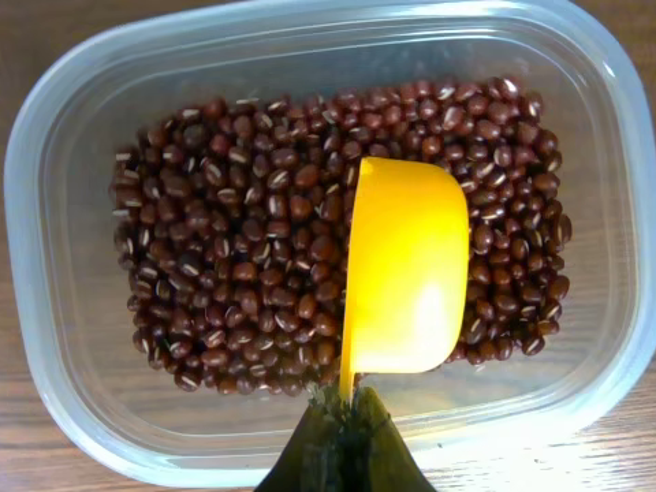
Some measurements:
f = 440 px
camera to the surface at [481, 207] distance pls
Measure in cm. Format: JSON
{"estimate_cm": 13.6}
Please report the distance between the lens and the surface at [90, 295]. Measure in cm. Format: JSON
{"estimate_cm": 18.7}
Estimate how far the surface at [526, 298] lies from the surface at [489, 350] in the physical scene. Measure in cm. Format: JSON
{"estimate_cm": 2.0}
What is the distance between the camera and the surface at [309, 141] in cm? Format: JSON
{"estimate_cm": 13.7}
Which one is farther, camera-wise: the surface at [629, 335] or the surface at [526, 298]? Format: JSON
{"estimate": "surface at [526, 298]"}
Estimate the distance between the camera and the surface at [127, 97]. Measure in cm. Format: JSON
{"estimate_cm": 14.3}
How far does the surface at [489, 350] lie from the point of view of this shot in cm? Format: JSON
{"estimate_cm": 13.8}
